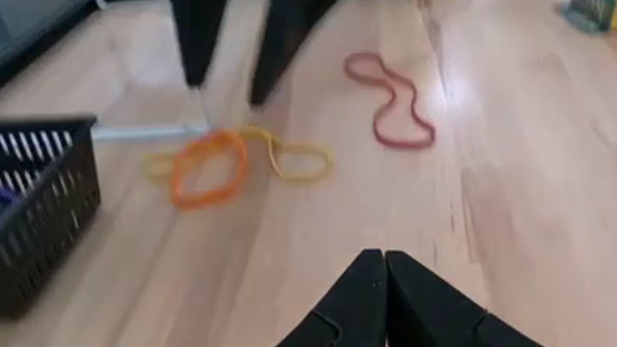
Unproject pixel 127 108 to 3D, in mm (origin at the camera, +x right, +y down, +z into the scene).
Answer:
(-142, -51, 409)

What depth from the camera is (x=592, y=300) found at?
20.4 cm

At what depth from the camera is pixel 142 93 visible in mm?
427

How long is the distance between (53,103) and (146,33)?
0.147 m

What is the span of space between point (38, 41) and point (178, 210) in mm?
346

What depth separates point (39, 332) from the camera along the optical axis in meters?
0.236

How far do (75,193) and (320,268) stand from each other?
135 mm

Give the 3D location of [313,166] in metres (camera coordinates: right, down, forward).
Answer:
(0.003, -0.004, 0.312)

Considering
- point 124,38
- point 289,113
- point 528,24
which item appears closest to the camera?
point 289,113

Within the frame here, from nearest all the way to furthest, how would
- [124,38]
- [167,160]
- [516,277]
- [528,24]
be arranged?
[516,277] < [167,160] < [528,24] < [124,38]

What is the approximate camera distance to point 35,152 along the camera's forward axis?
29.6 centimetres

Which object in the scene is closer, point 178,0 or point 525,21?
point 178,0

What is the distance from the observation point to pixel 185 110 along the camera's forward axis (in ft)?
1.290

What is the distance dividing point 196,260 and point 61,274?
7.0cm

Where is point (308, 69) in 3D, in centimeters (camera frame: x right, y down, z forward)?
(0.1, -8.6, 42.5)

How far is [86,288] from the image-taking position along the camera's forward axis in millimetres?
254

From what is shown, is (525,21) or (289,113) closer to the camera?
(289,113)

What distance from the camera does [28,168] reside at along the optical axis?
0.302 metres

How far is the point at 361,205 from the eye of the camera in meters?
0.276

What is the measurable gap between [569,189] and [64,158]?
0.260 metres

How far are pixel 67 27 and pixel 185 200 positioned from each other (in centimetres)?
38.4

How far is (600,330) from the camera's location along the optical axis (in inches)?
7.58

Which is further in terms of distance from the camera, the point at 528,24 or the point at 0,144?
the point at 528,24
